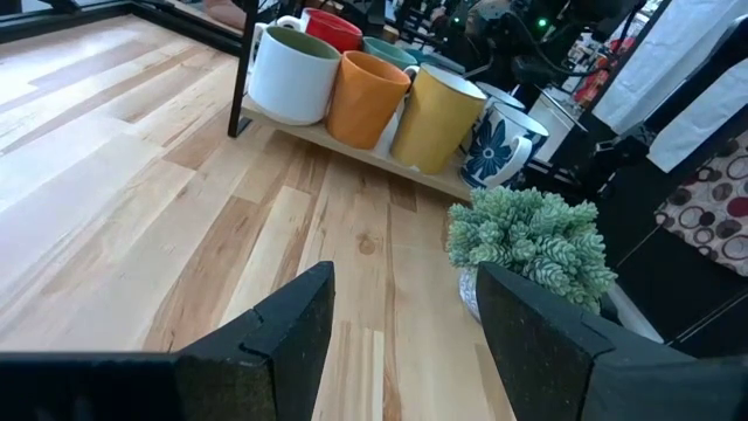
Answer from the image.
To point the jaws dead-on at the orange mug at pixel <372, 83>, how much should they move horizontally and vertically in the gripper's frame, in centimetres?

In the gripper frame, pointing the fingers straight at the orange mug at pixel <372, 83> calls for a shift of 1.6 centimetres left and 4.8 centimetres up.

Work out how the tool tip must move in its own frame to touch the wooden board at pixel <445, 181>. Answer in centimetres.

Measured from the fingertips in the gripper's frame, the wooden board at pixel <445, 181> lies 8.4 centimetres right, 8.1 centimetres down and 40.8 centimetres forward.

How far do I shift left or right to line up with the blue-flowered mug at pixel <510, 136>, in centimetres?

Roughly 15.6 centimetres right for the blue-flowered mug at pixel <510, 136>.

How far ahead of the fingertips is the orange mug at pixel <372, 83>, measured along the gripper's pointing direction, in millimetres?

361 millimetres along the approach axis.

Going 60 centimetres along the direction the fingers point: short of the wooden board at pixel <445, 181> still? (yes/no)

No

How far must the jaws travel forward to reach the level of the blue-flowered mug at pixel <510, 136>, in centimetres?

Something like 38.0 centimetres.

